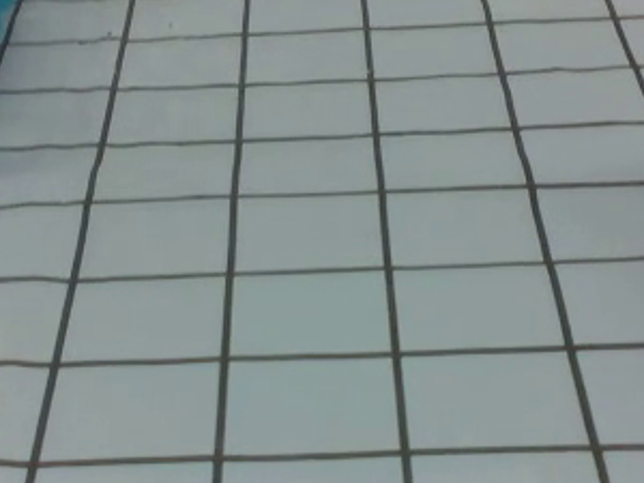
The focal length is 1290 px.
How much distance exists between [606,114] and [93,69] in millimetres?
181

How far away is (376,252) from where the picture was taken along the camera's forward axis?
384 millimetres

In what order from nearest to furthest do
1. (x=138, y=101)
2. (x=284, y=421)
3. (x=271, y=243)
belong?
(x=284, y=421), (x=271, y=243), (x=138, y=101)

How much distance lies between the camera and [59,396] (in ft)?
1.094

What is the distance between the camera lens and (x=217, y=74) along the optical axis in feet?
1.551

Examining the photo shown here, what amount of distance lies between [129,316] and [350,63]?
0.521 feet

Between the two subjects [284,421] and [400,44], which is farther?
[400,44]

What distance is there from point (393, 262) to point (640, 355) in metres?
0.076

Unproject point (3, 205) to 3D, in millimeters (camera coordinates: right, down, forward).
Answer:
(-100, -11, 406)

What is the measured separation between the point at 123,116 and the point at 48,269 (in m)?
0.087

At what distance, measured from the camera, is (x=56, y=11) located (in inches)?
20.17

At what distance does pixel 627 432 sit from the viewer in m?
0.322

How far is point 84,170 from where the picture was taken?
42.1 centimetres

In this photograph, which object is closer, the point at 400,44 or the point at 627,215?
the point at 627,215

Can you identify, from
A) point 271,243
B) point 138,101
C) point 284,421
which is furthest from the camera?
point 138,101

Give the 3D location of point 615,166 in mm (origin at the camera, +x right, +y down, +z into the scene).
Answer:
(92, -23, 420)

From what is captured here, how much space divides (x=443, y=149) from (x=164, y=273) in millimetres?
109

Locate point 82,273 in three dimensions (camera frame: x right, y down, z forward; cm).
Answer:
(-7.0, 0.9, 37.6)

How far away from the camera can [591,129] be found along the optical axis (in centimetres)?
43.8

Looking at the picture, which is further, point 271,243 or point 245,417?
point 271,243

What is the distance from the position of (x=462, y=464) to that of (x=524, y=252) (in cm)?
9.1

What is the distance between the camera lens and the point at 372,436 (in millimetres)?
321

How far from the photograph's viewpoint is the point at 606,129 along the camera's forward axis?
438 mm
